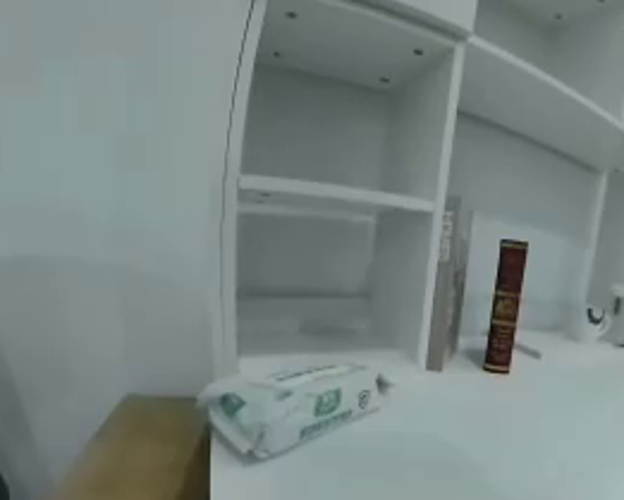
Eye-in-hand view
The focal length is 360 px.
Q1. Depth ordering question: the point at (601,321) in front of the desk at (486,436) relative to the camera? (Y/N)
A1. N.

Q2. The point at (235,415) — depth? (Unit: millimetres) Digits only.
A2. 318

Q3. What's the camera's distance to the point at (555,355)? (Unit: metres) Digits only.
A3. 0.620

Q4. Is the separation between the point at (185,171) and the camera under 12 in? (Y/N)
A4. N.

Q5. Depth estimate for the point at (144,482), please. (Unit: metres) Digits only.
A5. 0.394

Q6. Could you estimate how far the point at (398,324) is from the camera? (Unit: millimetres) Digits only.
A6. 599

